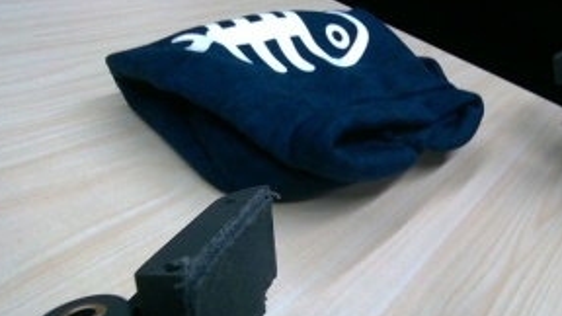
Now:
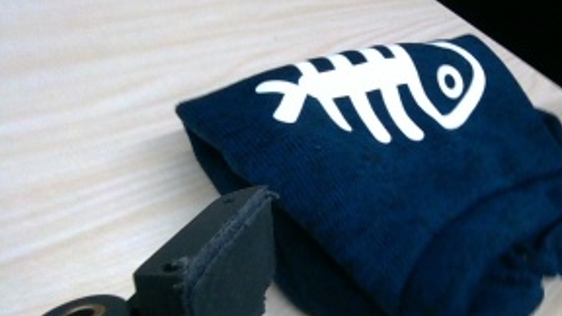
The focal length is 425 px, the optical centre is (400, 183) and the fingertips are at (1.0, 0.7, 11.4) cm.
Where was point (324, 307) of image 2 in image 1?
[241, 178]
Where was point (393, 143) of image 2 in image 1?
[288, 72]
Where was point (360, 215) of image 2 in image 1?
[255, 98]
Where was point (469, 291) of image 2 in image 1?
[339, 129]
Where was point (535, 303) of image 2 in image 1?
[408, 160]
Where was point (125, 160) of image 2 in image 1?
[68, 113]
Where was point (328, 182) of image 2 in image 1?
[230, 80]
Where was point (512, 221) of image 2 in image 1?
[383, 107]
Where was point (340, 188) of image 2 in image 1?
[239, 83]
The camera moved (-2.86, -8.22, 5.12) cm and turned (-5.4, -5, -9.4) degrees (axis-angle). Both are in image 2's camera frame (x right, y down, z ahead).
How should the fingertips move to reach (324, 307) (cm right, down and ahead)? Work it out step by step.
Match in image 1: (241, 178)
Lens distortion: small
With the camera's turn undone = (241, 178) rotated by (5.4, 5, 9.4) degrees = (287, 116)
Shift in y = 116 − 307 = -191 px
Pixels from centre = 116 − 183 = -67 px
Depth = (focal length × move down − pixels from centre × move ahead) / shift = (425 × (-8.22) − (-67) × 5.12) / (-191) = (-3493.5 − (-343.04)) / (-191) = -3150.46 / (-191) = 16.5 cm
Right of the camera = (x − centre x) × depth / focal length = (324 − 400) × 16.5 / 425 = -3.0 cm
Down from the camera = (y − centre y) × depth / focal length = (307 − 183) × 16.5 / 425 = 4.8 cm
Offset = (right, down, depth) − fingertips = (-3.0, 4.8, 16.5) − (1.0, 0.7, 11.4) = (-4.0, 4.1, 5.1) cm
Would the fingertips close on that exact spot? no
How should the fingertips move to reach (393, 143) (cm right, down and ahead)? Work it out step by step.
Match in image 1: (288, 72)
Lens distortion: small
With the camera's turn undone = (288, 72) rotated by (5.4, 5, 9.4) degrees = (347, 16)
Shift in y = 16 − 143 = -127 px
Pixels from centre = 16 − 183 = -167 px
Depth = (focal length × move down − pixels from centre × move ahead) / shift = (425 × (-8.22) − (-167) × 5.12) / (-127) = (-3493.5 − (-855.04)) / (-127) = -2638.46 / (-127) = 20.8 cm
Right of the camera = (x − centre x) × depth / focal length = (393 − 400) × 20.8 / 425 = -0.3 cm
Down from the camera = (y − centre y) × depth / focal length = (143 − 183) × 20.8 / 425 = -2.0 cm
Offset = (right, down, depth) − fingertips = (-0.3, -2.0, 20.8) − (1.0, 0.7, 11.4) = (-1.3, -2.7, 9.4) cm
Would the fingertips close on that exact spot? no
